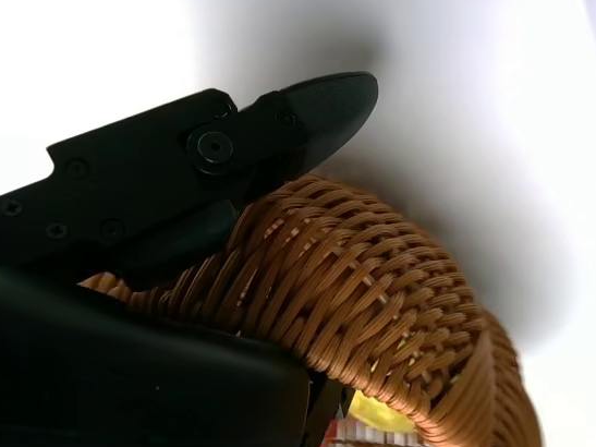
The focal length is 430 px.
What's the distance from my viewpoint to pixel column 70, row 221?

6.9 cm

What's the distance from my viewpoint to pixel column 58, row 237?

6.8 cm

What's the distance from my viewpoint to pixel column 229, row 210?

8.1 cm

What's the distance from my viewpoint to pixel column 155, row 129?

7.8 cm

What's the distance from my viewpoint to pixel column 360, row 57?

13.5 cm

